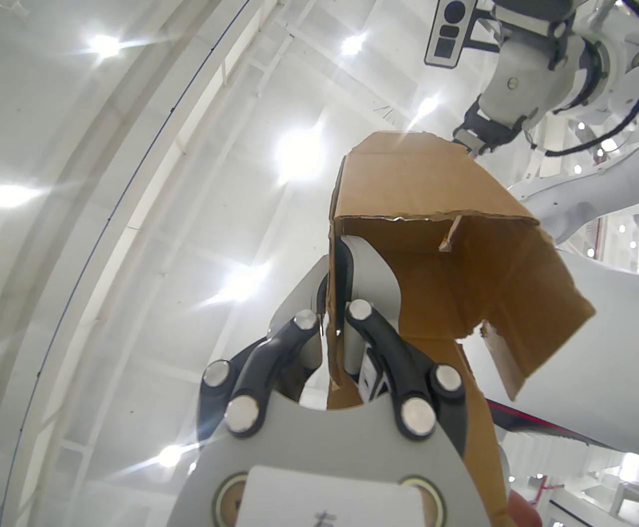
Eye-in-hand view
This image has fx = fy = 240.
The brown cardboard carton at pixel (450,198) sits 0.10 m from the camera.
The camera depth at pixel (450,317) is 0.17 m.
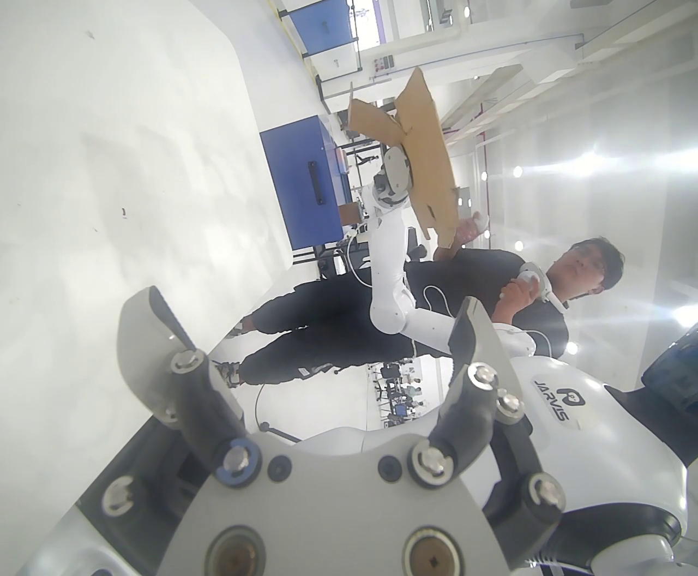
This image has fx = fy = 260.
The carton at pixel (425,157) sits 0.29 m from the camera.
The camera depth at the table at pixel (108,165) is 0.27 m.
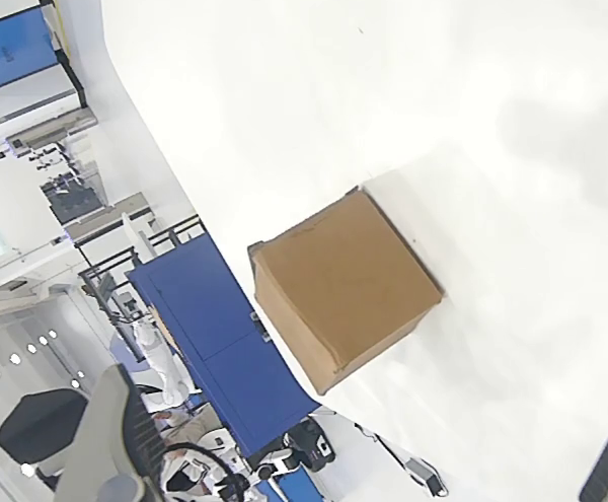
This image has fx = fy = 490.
The carton at pixel (349,299) sits 0.28 m from the camera.
The camera depth at pixel (35,207) is 6.20 m.
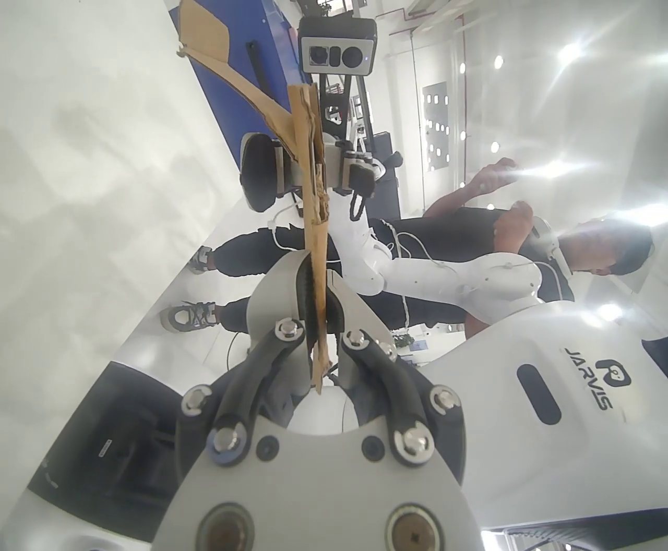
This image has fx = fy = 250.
The cardboard at pixel (312,208) sits 0.11 m from the camera.
The camera depth at pixel (565,343) is 0.28 m.
